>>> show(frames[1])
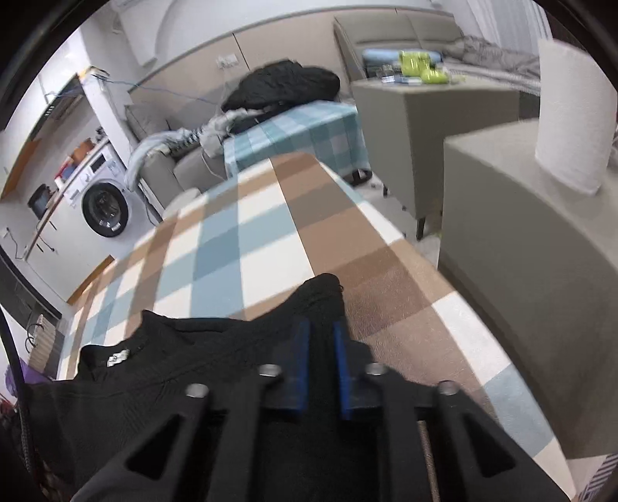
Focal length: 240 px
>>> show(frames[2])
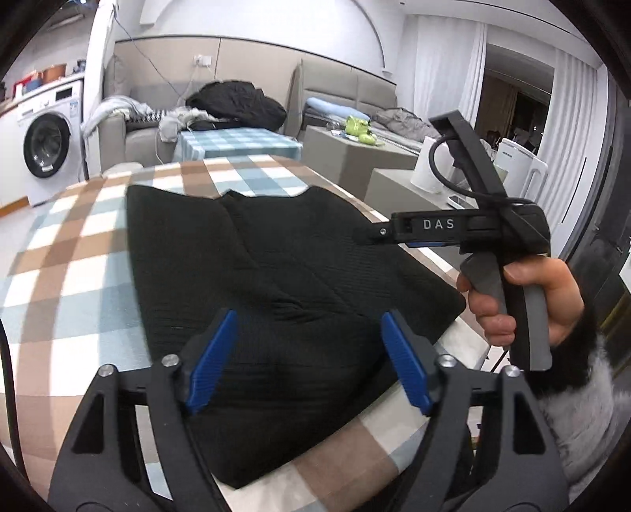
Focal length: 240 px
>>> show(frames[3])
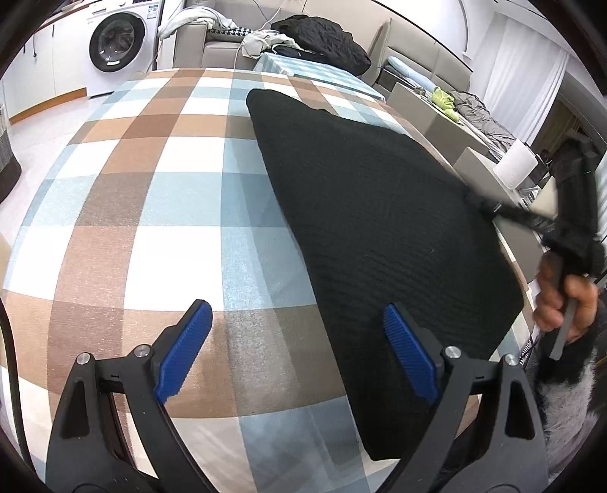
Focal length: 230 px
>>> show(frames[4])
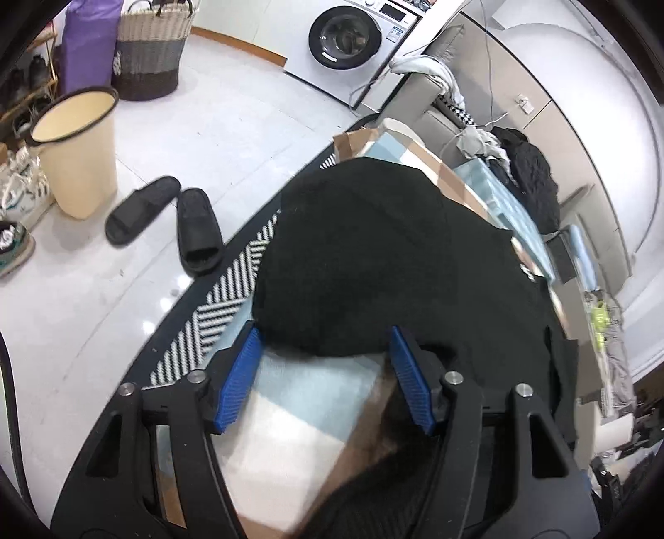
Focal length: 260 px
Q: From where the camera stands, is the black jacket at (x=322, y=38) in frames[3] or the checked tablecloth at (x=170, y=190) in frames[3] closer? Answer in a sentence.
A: In the depth comparison of the black jacket at (x=322, y=38) in frames[3] and the checked tablecloth at (x=170, y=190) in frames[3], the closer one is the checked tablecloth.
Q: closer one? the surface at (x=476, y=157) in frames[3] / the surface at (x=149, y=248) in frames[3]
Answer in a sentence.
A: Depth-wise, of the surface at (x=476, y=157) in frames[3] and the surface at (x=149, y=248) in frames[3], the nearer is the surface at (x=149, y=248) in frames[3].
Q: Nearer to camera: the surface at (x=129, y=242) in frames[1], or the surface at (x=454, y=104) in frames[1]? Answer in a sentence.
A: The nearer to the camera, of the surface at (x=129, y=242) in frames[1] and the surface at (x=454, y=104) in frames[1], is the surface at (x=454, y=104) in frames[1].
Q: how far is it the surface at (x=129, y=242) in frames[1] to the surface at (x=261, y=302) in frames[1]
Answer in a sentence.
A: The distance of the surface at (x=129, y=242) in frames[1] from the surface at (x=261, y=302) in frames[1] is about 2.283 metres.
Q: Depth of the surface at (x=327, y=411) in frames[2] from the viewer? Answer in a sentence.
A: The camera is separated from the surface at (x=327, y=411) in frames[2] by 0.154 metres.
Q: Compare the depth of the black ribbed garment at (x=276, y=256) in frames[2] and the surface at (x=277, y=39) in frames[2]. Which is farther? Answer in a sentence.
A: Seen from the camera, of the black ribbed garment at (x=276, y=256) in frames[2] and the surface at (x=277, y=39) in frames[2] the further one is the surface at (x=277, y=39) in frames[2].
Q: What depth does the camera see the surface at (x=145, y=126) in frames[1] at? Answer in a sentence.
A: The depth of the surface at (x=145, y=126) in frames[1] is 1.299 metres.
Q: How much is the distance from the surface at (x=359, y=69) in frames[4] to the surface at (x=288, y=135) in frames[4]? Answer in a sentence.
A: The distance of the surface at (x=359, y=69) in frames[4] from the surface at (x=288, y=135) in frames[4] is about 0.953 metres.
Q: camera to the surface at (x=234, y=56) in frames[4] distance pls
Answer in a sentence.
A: Looking through the camera, the surface at (x=234, y=56) in frames[4] is about 1.576 metres away.
